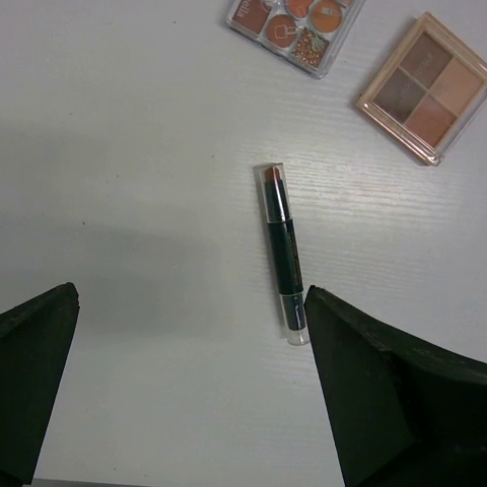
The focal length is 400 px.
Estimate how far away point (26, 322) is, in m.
0.109
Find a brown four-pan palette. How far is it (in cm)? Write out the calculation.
Location: (433, 83)
Edge pixels: (394, 136), (464, 45)
Span in pixels = √((464 − 394)² + (136 − 45)²) = 115 px
Actual span ≈ 7.0 cm
Depth = focal length × actual span ÷ span in pixels = 400 × 7.0 ÷ 115 = 24.3 cm
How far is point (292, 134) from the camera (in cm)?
25.7
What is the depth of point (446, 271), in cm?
27.7
